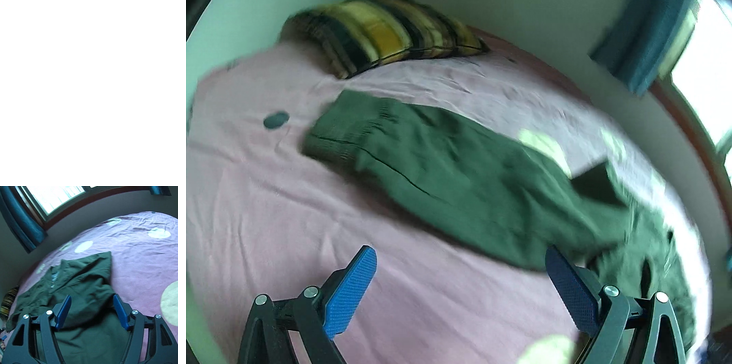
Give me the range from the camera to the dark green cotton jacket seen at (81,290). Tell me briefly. 8.2 inches, roughly.
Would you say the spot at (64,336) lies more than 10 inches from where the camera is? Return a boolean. False
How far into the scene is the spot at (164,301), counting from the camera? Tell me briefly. Maybe 4.4 inches.
